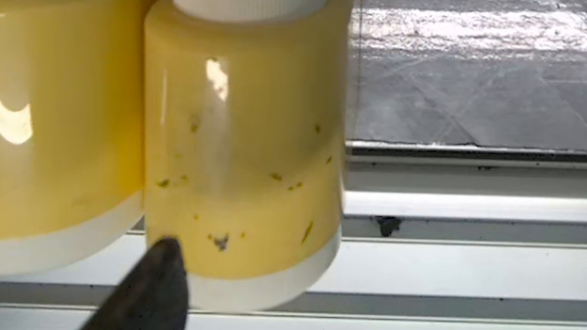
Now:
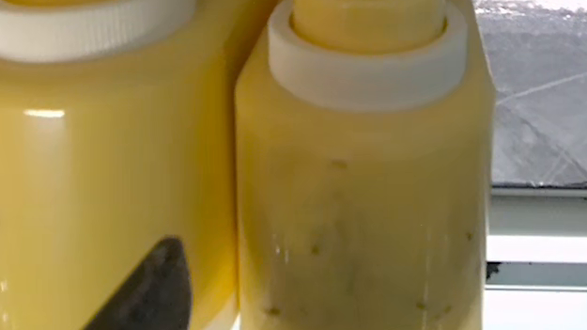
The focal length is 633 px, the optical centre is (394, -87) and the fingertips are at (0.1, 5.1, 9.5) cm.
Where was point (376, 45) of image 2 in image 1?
out of view
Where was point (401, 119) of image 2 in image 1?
[264, 30]
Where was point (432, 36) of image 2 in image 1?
out of view
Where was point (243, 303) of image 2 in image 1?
[146, 185]
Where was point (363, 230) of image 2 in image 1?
[231, 113]
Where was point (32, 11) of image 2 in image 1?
out of view
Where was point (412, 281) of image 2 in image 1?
[270, 157]
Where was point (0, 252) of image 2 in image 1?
out of view
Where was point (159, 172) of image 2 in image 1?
[82, 70]
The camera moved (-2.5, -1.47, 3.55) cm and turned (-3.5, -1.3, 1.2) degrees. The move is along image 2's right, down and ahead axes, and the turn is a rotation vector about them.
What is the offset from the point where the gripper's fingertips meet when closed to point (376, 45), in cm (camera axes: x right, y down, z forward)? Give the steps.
In image 1: out of view, so can't triangulate
Depth ≈ 10.1 cm
Right of the camera = (x − centre x) × depth / focal length = (376 − 394) × 10.1 / 633 = -0.3 cm
Down from the camera = (y − centre y) × depth / focal length = (45 − (-87)) × 10.1 / 633 = 2.1 cm
From the fingertips = (right, down, depth) − fingertips = (-0.3, 2.1, 10.1) − (0.1, 5.1, 9.5) = (-0.4, -3.0, 0.6) cm
Would closing now pinch that exact spot? no
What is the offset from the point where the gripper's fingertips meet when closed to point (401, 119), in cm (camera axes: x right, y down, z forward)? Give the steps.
In image 1: (264, 30)
Lens distortion: small
Without the rotation = (264, 30) rotated by (3.5, 1.3, -1.2) degrees = (282, -8)
Shift in y = -8 − 119 = -127 px
Pixels from centre = -8 − (-87) = 79 px
Depth = (focal length × move down − pixels from centre × move ahead) / shift = (633 × (-1.47) − 79 × 3.55) / (-127) = (-930.51 − 280.45) / (-127) = -1210.96 / (-127) = 9.5 cm
Right of the camera ≈ 0.1 cm
Down from the camera ≈ 2.9 cm
From the fingertips = (right, down, depth) − fingertips = (0.1, 2.9, 9.5) − (0.1, 5.1, 9.5) = (0.0, -2.2, 0.0) cm
Would closing now pinch that exact spot? no
